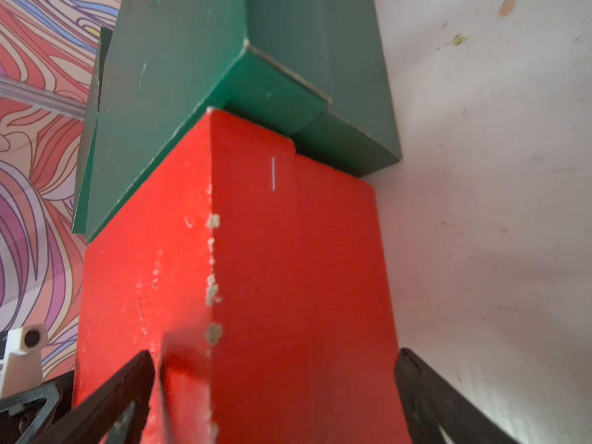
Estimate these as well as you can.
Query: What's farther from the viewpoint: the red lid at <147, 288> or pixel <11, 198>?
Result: It's pixel <11, 198>.
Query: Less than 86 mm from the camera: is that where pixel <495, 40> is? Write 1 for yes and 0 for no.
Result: 0
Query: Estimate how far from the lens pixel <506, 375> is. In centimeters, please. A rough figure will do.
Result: About 12 cm from the camera.
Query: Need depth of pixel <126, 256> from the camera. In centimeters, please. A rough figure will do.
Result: The depth is 15 cm.
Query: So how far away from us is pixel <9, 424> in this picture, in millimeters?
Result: 227 mm.
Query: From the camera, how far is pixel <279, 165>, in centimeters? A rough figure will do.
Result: Somewhere near 10 cm.
